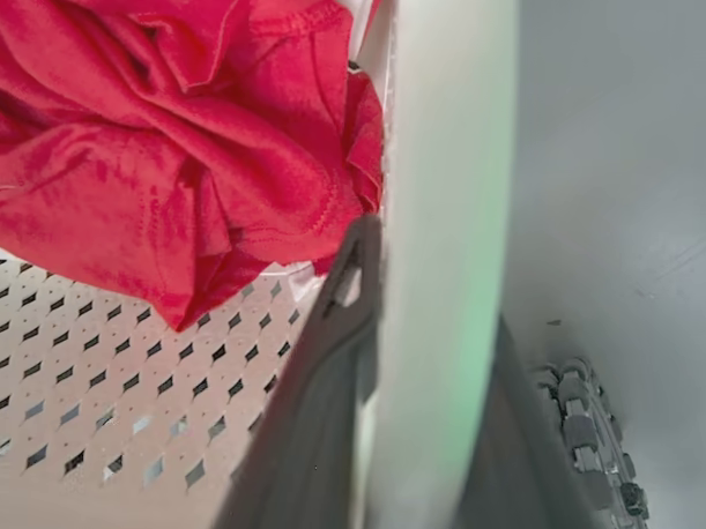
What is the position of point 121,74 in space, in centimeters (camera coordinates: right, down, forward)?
(-7.1, -5.9, 17.6)

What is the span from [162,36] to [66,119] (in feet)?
0.138

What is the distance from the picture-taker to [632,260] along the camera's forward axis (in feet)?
1.371

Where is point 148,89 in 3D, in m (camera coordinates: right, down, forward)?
(-0.063, -0.054, 0.175)

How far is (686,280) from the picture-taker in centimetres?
41.3

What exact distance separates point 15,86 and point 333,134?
0.099 m

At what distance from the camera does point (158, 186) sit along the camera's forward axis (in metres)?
0.188

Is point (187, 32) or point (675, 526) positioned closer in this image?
point (187, 32)

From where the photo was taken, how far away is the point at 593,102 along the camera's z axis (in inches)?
14.77

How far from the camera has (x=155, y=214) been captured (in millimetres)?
191

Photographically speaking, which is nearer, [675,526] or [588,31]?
[588,31]

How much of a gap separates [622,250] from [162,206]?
1.140 ft

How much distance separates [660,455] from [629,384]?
0.079 meters

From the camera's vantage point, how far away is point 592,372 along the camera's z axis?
1.523 feet

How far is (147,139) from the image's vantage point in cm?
18.3

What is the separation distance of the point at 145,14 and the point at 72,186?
2.37 inches

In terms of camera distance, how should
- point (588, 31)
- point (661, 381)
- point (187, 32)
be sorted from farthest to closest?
point (661, 381)
point (588, 31)
point (187, 32)

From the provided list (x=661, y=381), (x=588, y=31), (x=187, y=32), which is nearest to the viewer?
(x=187, y=32)

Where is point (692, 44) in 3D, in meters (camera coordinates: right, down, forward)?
(0.221, -0.142, 0.343)

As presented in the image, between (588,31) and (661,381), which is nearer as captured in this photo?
(588,31)

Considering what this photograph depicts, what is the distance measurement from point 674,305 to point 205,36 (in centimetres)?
39.7

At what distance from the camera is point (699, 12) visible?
1.095ft

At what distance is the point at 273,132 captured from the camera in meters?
0.179
